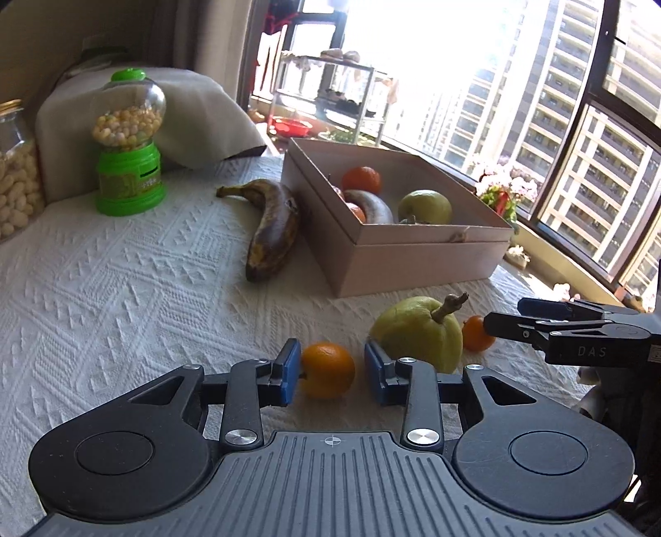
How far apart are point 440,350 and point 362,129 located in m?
2.307

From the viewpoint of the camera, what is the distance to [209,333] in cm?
19.3

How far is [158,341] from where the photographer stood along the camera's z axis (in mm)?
177

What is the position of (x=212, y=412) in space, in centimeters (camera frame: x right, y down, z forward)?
(-6.3, 7.5, 14.4)

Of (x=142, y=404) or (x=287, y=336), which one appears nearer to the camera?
(x=142, y=404)

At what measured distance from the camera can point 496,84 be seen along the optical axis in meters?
1.605

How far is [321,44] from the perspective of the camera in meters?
2.260

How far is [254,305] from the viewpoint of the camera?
0.730 feet

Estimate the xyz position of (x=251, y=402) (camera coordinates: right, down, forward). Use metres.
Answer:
(-0.021, 0.034, 0.074)

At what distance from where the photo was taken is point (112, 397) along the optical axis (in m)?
0.136

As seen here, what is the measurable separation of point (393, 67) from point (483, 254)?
91.69 inches

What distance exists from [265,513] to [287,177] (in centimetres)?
35.0

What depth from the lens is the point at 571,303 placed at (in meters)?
0.231

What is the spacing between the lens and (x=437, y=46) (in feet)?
5.666

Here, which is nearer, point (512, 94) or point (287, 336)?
point (287, 336)

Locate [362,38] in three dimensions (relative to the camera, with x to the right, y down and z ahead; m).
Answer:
(0.271, -1.952, 2.022)

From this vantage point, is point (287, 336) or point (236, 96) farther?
point (236, 96)

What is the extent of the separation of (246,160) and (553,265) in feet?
6.127

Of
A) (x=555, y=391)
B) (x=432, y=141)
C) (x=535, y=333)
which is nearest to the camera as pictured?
(x=535, y=333)

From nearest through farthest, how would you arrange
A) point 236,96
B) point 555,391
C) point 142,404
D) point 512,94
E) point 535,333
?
1. point 142,404
2. point 535,333
3. point 555,391
4. point 236,96
5. point 512,94

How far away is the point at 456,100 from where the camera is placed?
1834 mm

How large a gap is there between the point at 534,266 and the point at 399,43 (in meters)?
1.901

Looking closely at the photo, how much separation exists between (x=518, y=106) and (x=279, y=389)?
225.4 cm
